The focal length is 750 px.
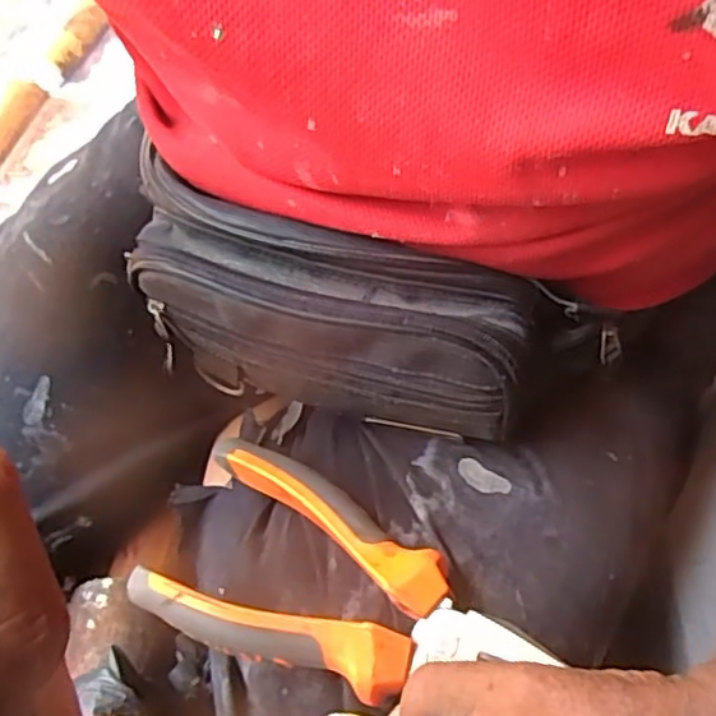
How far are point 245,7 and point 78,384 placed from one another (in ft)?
0.812

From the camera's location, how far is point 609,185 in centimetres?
23.9

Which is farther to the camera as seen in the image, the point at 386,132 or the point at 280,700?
the point at 280,700

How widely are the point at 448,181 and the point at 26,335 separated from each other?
0.264m

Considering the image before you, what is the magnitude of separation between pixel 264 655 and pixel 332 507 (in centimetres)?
6.5

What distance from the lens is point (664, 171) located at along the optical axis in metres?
0.236

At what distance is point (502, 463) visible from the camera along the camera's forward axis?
35.1 centimetres

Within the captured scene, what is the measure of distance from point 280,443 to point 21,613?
0.251 meters

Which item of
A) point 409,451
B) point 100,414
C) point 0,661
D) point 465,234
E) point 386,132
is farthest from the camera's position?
point 100,414

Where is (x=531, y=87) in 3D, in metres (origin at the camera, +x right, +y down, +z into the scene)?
(0.050, -0.079, 0.217)

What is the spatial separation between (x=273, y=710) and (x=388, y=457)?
0.393ft

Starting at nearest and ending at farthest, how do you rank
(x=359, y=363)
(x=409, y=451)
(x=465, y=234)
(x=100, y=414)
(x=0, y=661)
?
1. (x=0, y=661)
2. (x=465, y=234)
3. (x=359, y=363)
4. (x=409, y=451)
5. (x=100, y=414)

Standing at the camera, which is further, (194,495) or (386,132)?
(194,495)

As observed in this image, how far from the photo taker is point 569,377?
1.178 ft

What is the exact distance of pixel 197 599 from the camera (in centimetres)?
31.0

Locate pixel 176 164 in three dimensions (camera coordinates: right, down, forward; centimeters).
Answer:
(-7.9, -8.4, 32.4)

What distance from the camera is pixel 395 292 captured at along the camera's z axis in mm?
310

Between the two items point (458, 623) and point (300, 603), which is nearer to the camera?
point (458, 623)

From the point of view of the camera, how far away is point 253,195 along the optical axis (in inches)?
11.81

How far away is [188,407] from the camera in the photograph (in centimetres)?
43.3

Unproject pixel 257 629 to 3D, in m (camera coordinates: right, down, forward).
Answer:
(-0.040, 0.109, 0.298)

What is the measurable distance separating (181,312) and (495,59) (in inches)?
7.12

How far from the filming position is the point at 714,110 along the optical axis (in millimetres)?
201
